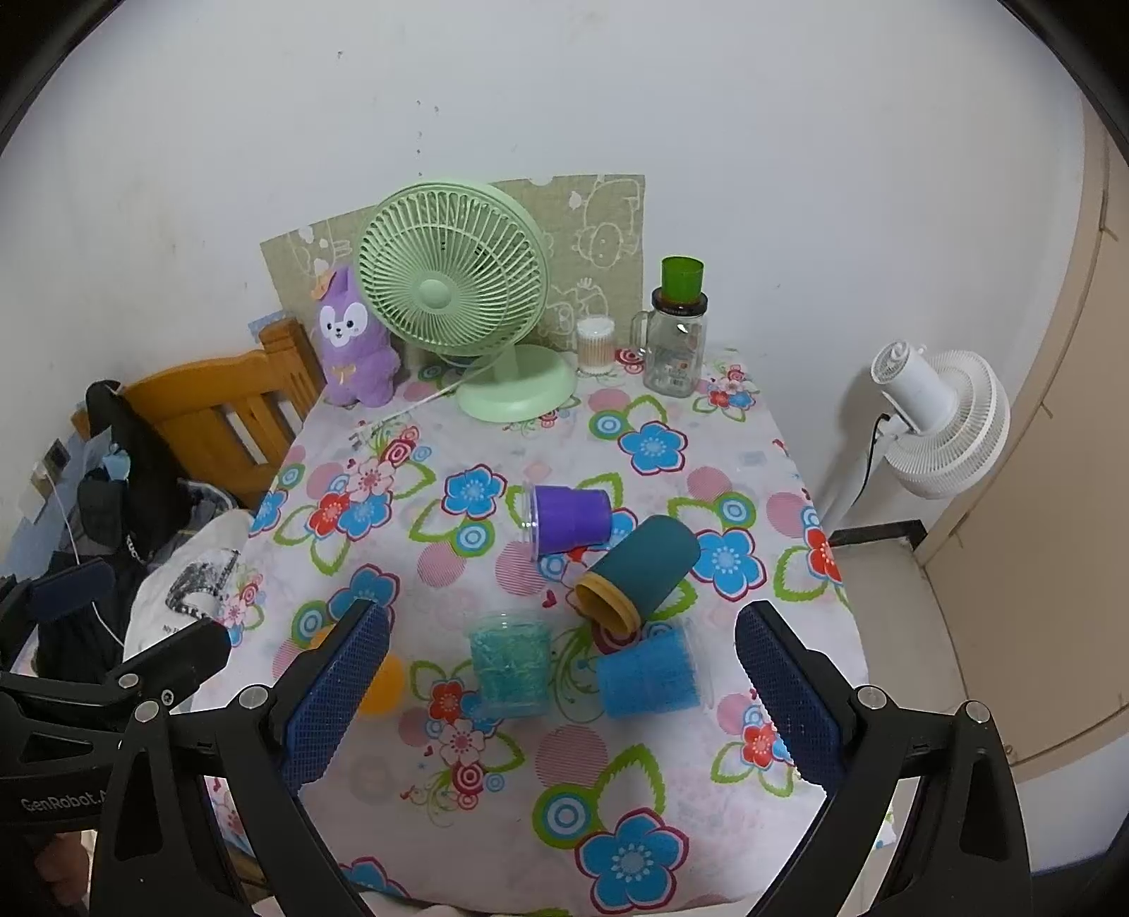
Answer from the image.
If a reach ended at the green fan near (452, 265) instead of the white fan near (915, 444), which way must the arm go to fix it, left or right?
right
If a laser dot intended for the white fan near (915, 444) fell on the purple cup, would the dot be off to the right or left of where it should be?
left
Using a heat-style depth colormap where near is light and far is dark, would the green fan near (452, 265) or the white fan near (915, 444) be the lighter patch? Answer the green fan near (452, 265) or the white fan near (915, 444).
the green fan
Compared with the green fan near (452, 265), does the purple cup have more room between it and the photo's top edge?
yes
With y pointing up, when moving the mouse from the white fan near (915, 444) to the green fan near (452, 265), is the vertical offset negative or positive?
positive
